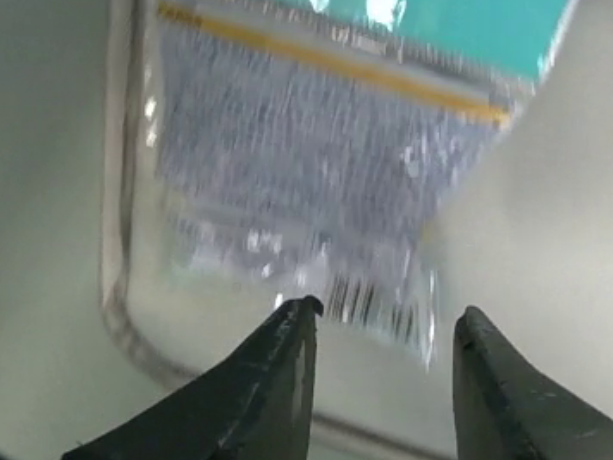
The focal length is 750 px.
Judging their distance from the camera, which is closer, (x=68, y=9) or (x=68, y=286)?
(x=68, y=9)

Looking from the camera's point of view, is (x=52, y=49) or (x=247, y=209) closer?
(x=52, y=49)

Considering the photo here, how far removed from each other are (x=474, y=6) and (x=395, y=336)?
8.4cm

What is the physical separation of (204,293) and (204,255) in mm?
30

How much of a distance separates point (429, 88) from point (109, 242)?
0.104 metres

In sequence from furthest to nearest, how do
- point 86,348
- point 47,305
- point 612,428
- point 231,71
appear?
point 86,348, point 47,305, point 231,71, point 612,428

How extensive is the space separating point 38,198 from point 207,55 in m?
0.046

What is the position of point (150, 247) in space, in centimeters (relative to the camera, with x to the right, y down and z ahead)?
(-4.2, 0.5, 20.6)

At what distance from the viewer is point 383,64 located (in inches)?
5.71

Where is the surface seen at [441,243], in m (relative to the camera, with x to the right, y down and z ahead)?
(0.032, 0.003, 0.173)

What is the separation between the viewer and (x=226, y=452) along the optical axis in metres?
0.078

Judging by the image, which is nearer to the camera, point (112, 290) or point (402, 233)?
point (402, 233)

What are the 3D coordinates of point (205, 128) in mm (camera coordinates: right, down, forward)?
(-22, -22, 167)

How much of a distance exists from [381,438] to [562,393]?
128 millimetres

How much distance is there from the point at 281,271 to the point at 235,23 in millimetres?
58

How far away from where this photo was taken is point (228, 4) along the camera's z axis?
0.147 meters

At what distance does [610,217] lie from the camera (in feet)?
0.515

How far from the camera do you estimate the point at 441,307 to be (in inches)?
7.24

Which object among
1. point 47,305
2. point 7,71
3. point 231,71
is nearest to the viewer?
point 7,71

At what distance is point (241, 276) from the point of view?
0.182 metres

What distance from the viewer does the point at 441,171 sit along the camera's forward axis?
6.12 inches

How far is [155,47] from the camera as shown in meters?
0.160

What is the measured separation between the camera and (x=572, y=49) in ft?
0.459
